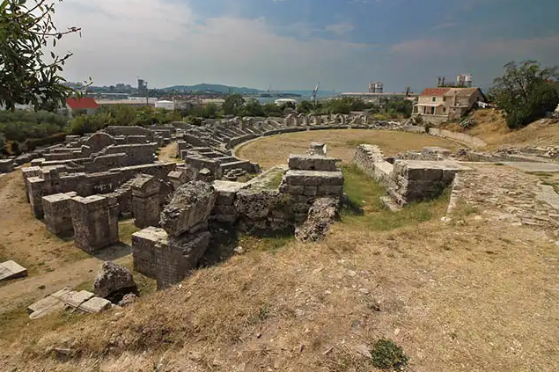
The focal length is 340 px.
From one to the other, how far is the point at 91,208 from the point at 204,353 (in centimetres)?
750

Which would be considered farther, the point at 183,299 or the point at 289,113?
the point at 289,113

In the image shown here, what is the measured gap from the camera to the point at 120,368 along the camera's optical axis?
12.5 feet

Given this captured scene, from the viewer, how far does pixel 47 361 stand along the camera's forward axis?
4.12m

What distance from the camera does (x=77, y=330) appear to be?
484 cm

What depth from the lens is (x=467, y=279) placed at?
4.52 m

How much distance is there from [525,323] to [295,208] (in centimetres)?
433

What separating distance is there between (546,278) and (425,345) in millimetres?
2258

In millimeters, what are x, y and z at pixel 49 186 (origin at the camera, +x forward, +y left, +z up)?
(12371, 8869, 1)

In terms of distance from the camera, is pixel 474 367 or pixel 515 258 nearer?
pixel 474 367

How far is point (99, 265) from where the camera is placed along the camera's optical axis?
8949mm

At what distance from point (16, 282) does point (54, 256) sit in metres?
1.59

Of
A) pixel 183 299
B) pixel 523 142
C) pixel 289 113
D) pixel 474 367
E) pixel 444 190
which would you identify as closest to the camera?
pixel 474 367

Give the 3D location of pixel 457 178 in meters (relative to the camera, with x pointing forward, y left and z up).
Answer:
(8.45, -4.27, 0.21)

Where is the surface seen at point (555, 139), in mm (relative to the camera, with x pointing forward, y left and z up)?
(20455, -15803, 2736)

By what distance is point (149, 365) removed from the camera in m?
3.72

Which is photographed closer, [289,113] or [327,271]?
[327,271]

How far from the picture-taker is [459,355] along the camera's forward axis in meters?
3.28

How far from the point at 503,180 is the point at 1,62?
971cm

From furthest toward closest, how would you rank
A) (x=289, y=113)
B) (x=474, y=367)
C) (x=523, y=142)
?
(x=289, y=113), (x=523, y=142), (x=474, y=367)

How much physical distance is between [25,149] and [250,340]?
27628mm

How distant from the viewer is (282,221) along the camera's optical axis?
7.22 m

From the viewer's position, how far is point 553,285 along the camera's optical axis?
4.38 metres
